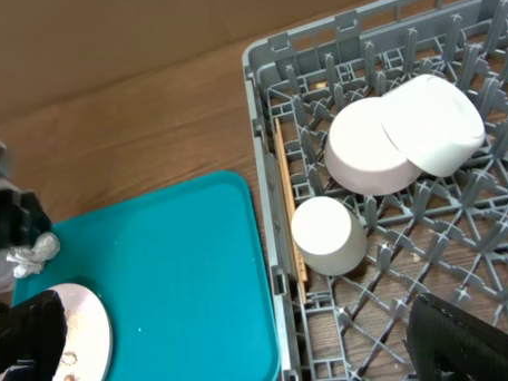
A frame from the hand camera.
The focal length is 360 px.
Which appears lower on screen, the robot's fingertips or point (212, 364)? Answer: point (212, 364)
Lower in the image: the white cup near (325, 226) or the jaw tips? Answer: the jaw tips
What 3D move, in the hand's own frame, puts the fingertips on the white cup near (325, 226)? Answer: 8.3 centimeters to the right / 11.0 centimeters down / 21.9 centimeters forward
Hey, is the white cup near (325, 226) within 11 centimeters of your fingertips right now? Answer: no
